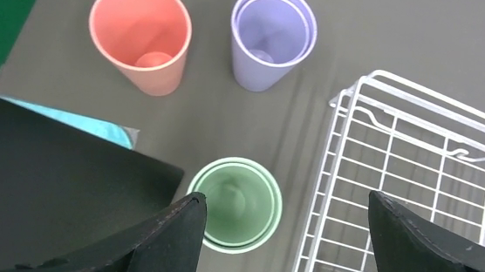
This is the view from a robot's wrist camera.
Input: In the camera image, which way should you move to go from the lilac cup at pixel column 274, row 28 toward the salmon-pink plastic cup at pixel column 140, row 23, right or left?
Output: left
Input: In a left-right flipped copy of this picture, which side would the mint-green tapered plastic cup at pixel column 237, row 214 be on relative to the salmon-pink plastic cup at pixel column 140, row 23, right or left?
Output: left
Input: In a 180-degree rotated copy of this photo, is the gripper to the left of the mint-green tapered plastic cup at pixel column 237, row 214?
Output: yes
